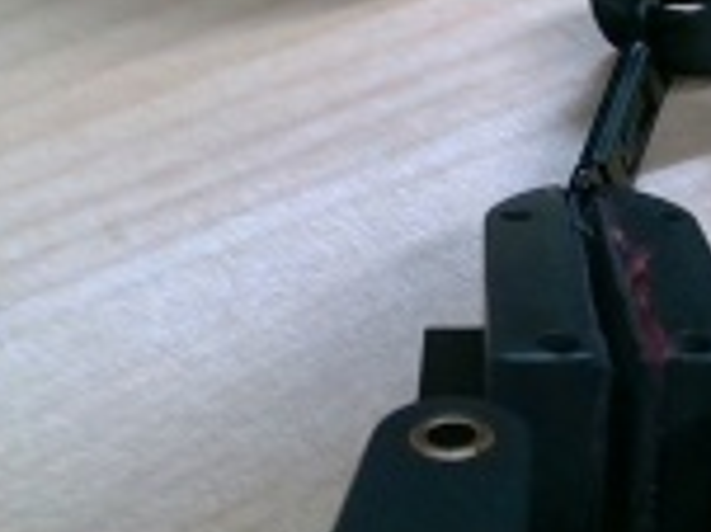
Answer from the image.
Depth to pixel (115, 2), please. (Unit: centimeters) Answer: 13.4 cm
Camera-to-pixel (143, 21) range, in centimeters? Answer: 13.3 cm
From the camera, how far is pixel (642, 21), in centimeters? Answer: 10.4 cm
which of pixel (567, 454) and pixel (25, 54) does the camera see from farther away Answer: pixel (25, 54)
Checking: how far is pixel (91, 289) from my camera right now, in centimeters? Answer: 11.9 cm
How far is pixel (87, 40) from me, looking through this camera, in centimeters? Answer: 13.2 cm
